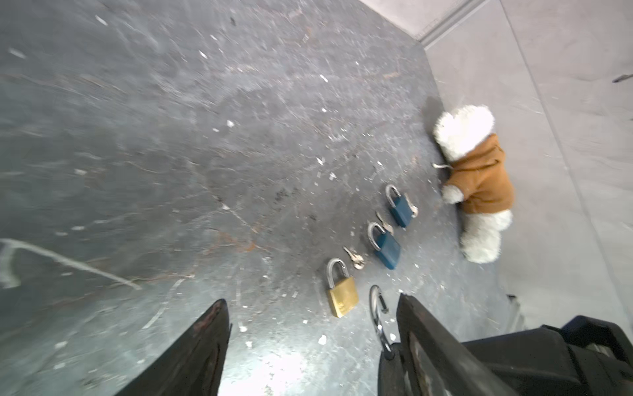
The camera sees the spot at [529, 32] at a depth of 52.8 cm.
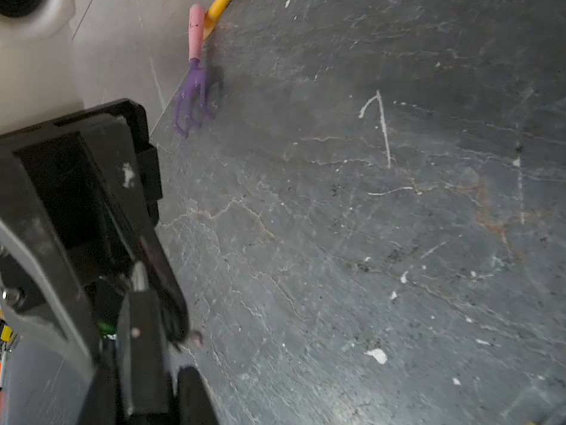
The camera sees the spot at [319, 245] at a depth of 37.1 cm.
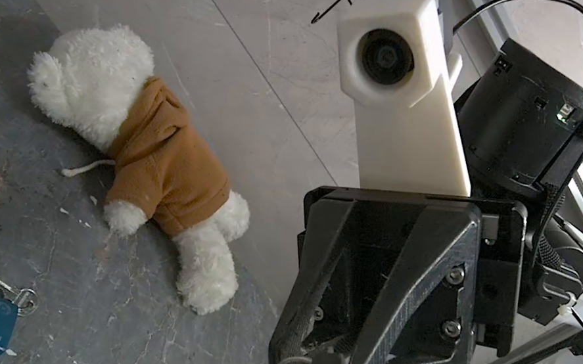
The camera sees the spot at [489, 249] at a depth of 17.7 cm.
